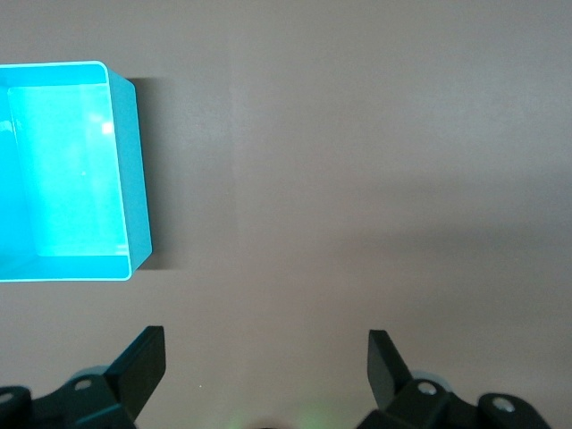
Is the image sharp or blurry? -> Fairly sharp.
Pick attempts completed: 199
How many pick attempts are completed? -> 199 pick attempts
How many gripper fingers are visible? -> There are two gripper fingers visible.
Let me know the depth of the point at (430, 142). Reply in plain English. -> From the lens, the point at (430, 142) is about 0.575 m away.
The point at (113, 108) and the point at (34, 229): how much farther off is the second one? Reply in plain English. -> Relative to the camera, the point at (34, 229) is deeper than the point at (113, 108) by 0.138 m.
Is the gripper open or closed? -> It's open.
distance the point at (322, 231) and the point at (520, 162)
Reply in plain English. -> The distance from the point at (322, 231) to the point at (520, 162) is 0.353 m.
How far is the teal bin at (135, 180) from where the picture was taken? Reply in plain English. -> The depth at the teal bin at (135, 180) is 0.560 m.
